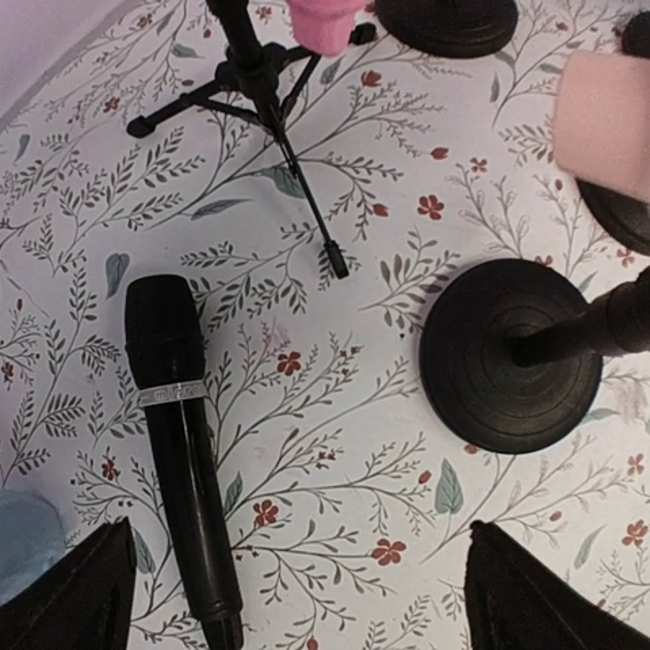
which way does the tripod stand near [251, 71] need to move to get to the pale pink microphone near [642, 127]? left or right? right
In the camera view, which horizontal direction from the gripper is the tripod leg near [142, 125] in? left
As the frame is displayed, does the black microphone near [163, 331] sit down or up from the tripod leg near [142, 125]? down
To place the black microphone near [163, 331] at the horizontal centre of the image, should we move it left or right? right
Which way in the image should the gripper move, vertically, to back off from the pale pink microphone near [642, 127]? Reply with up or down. down
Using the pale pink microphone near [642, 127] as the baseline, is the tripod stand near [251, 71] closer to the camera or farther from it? farther
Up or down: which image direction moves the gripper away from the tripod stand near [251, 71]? down
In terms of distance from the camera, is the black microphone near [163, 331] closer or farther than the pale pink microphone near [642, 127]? farther
